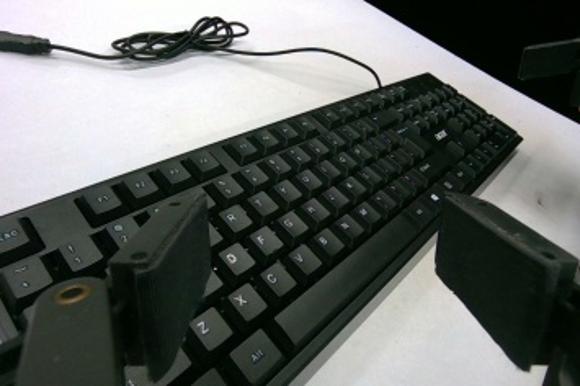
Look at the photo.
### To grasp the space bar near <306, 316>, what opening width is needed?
1.5 centimetres

